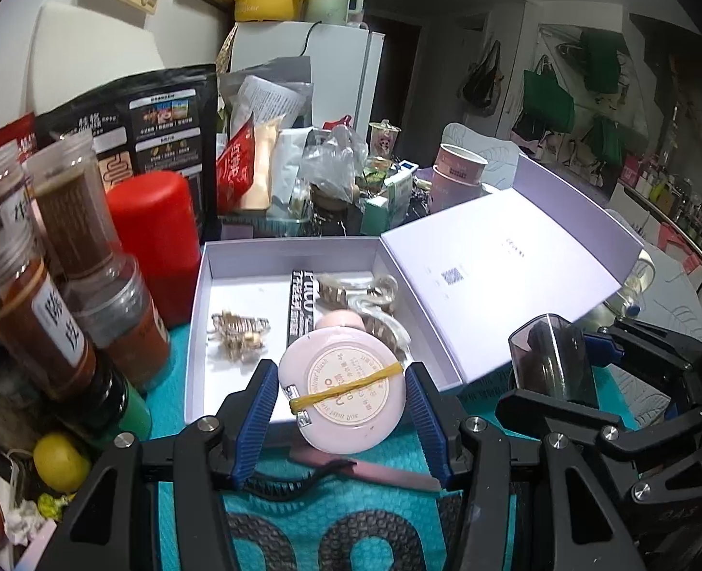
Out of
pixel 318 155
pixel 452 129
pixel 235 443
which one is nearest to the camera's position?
pixel 235 443

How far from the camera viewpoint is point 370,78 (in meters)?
0.844

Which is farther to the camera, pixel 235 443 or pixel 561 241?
pixel 561 241

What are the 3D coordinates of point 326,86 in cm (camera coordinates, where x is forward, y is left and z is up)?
(84.0, 7.5, 67.8)

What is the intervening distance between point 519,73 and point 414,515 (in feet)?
7.095

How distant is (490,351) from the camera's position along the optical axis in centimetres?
23.6

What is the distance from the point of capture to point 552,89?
125.6 centimetres

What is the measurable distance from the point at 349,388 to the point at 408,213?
0.557 metres

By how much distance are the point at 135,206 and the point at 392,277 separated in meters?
0.269

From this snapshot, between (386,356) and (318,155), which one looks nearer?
(386,356)

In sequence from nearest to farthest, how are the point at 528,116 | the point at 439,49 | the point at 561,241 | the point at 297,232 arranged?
the point at 561,241
the point at 297,232
the point at 528,116
the point at 439,49

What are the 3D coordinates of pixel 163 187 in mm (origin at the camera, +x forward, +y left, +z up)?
(222, 171, 92)

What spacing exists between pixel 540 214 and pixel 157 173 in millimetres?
464

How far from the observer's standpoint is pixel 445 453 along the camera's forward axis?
0.226 feet

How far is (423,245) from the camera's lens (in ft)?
1.133

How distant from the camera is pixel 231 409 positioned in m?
0.082

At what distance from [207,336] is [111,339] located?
0.114 metres

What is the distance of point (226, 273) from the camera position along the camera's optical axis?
34.7 cm

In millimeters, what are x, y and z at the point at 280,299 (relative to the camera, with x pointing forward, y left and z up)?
(342, 83, -17)

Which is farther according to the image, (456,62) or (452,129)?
(456,62)

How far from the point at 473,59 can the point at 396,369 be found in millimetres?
2824

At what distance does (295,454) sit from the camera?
203mm

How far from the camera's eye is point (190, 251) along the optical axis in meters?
0.270
